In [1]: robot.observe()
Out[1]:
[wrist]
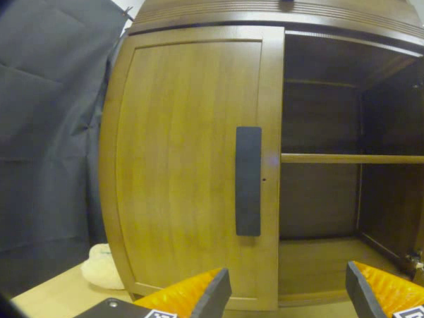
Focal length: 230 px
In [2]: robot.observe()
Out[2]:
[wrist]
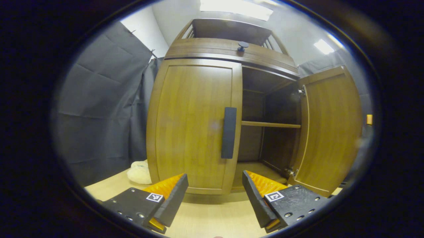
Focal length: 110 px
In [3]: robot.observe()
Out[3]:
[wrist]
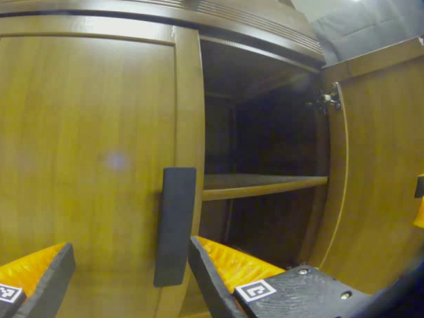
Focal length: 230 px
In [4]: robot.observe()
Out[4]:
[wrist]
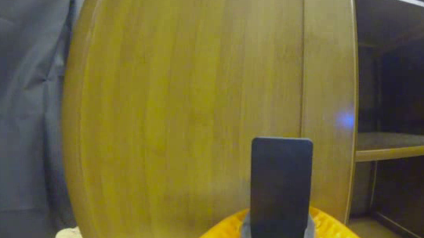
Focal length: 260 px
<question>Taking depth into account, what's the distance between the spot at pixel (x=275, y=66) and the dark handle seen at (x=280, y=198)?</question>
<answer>From the spot at pixel (x=275, y=66) to the dark handle seen at (x=280, y=198) it is 0.080 m.</answer>
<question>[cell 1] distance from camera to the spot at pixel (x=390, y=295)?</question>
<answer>The z-distance from the camera to the spot at pixel (x=390, y=295) is 0.069 m.</answer>
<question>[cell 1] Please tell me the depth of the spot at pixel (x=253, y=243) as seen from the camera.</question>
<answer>The camera is separated from the spot at pixel (x=253, y=243) by 0.262 m.</answer>
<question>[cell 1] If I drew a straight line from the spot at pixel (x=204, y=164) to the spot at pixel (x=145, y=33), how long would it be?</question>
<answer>The vector from the spot at pixel (x=204, y=164) to the spot at pixel (x=145, y=33) has a length of 0.249 m.</answer>
